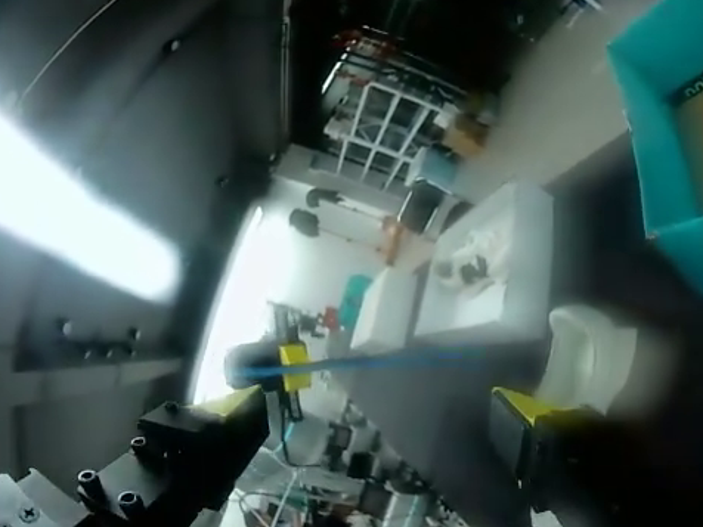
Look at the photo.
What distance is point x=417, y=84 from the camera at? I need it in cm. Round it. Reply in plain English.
From the viewpoint of this photo, point x=417, y=84 is 290 cm away.
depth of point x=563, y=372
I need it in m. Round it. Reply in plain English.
From where the picture was taken, point x=563, y=372 is about 0.29 m away.
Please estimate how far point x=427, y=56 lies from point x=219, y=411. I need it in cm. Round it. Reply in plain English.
Measured point to point, point x=427, y=56 and point x=219, y=411 are 381 cm apart.
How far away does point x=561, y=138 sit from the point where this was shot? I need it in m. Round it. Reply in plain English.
The camera sees point x=561, y=138 at a depth of 1.59 m.
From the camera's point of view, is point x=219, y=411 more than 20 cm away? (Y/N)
N
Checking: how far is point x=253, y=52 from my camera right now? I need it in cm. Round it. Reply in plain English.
The camera is separated from point x=253, y=52 by 297 cm.
